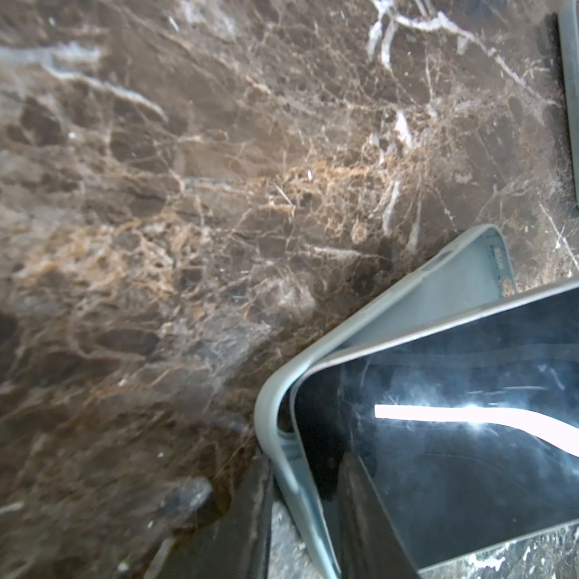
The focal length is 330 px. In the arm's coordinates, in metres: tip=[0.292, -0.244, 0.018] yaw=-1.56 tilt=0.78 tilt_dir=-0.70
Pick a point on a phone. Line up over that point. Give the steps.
Phone: at (497, 427)
Going straight down, the gripper lands at: (301, 477)
Gap right in the picture ~ 0.049 m
Gap up in the picture ~ 0.012 m
Picture right, in the arm's axes = (cos(yaw), sin(yaw)) = (cos(-1.56), sin(-1.56)) = (0.011, -1.000)
Picture up, in the arm's axes = (-sin(yaw), cos(yaw)) = (1.000, 0.011)
Move = gap right * picture right + gap up * picture up = 0.049 * (0.011, -1.000) + 0.012 * (1.000, 0.011) = (0.013, -0.049) m
Target = tip + move = (0.292, -0.244) + (0.013, -0.049) = (0.305, -0.293) m
Distance to move = sqrt(0.013**2 + (-0.049)**2) = 0.051 m
Lined up to begin with (within 0.02 m)? 0.051 >= 0.02, so no
